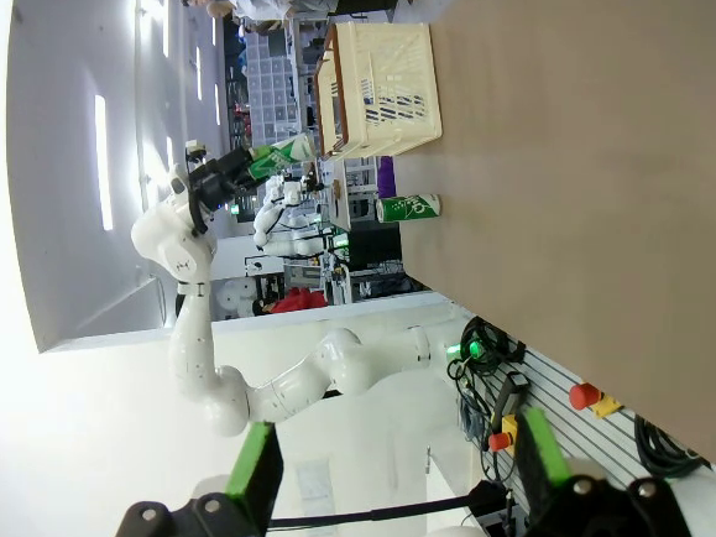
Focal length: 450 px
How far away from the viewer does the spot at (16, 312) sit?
Approximately 1.80 m
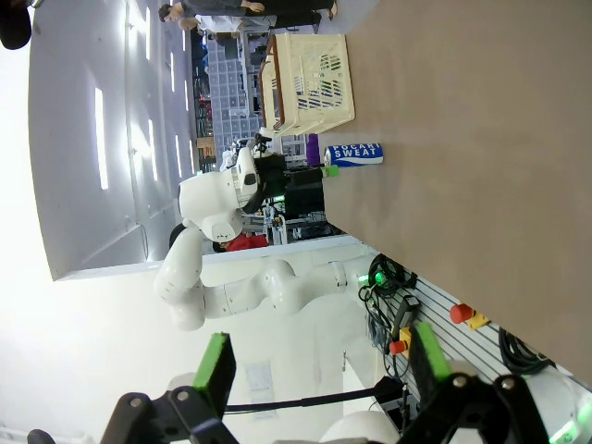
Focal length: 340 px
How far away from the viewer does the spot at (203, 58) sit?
Approximately 6.70 m
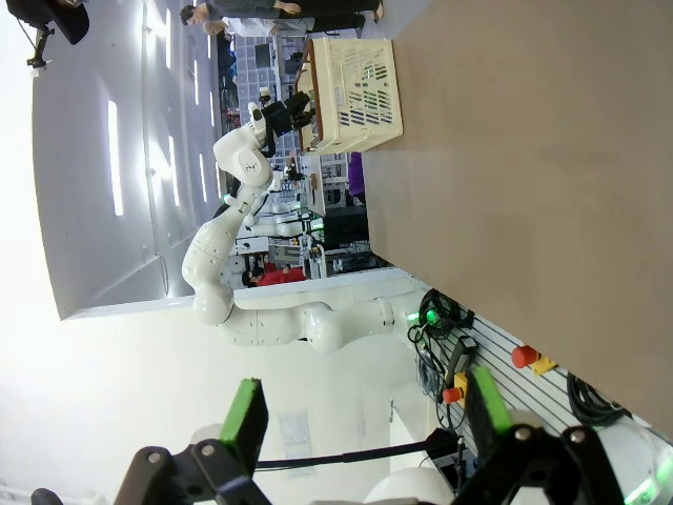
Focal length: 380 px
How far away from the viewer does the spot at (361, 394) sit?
Approximately 2.25 m
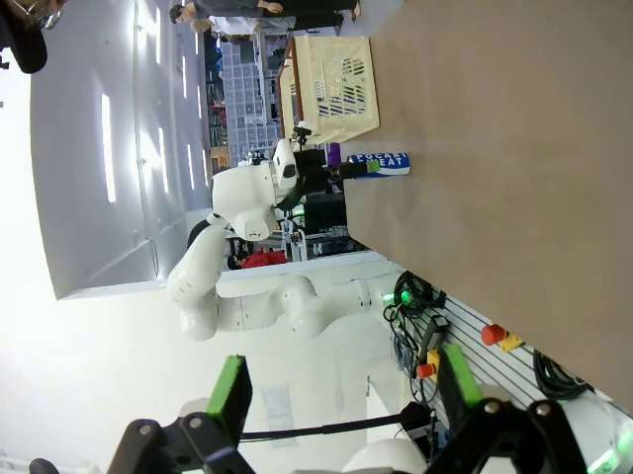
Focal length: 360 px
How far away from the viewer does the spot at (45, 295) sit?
Approximately 1.81 m
